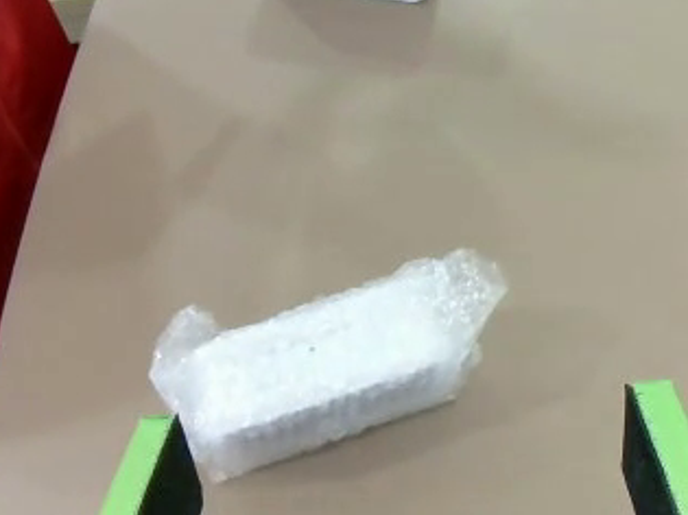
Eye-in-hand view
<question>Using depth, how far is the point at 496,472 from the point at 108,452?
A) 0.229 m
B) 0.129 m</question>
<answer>A</answer>
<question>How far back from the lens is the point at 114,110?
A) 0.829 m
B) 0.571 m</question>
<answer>B</answer>
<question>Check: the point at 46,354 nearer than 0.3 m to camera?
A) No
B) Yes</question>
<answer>A</answer>
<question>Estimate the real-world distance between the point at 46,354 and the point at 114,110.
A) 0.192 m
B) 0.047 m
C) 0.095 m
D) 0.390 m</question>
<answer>A</answer>
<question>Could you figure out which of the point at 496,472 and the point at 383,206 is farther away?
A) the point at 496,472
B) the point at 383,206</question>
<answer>B</answer>
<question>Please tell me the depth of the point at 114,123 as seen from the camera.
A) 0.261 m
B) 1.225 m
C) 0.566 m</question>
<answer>C</answer>
